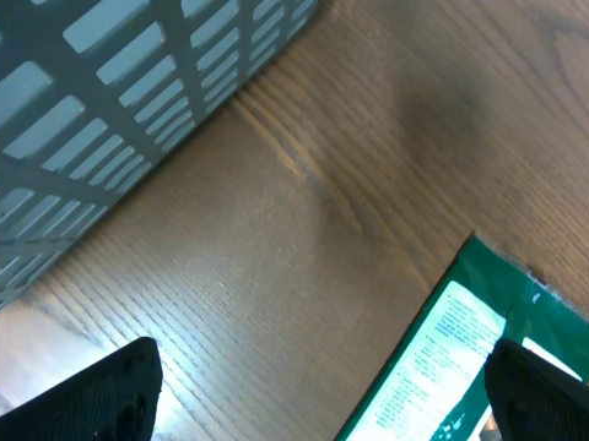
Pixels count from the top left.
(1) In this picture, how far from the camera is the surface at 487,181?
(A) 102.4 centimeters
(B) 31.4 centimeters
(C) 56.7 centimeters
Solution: (B) 31.4 centimeters
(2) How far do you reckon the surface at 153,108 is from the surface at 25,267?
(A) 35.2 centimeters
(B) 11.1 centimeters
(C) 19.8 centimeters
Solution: (B) 11.1 centimeters
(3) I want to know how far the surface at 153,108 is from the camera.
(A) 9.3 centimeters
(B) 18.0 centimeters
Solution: (B) 18.0 centimeters
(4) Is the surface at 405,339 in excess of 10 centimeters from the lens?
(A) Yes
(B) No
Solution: (A) Yes
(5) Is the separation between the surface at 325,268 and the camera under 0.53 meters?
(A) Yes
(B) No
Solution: (A) Yes
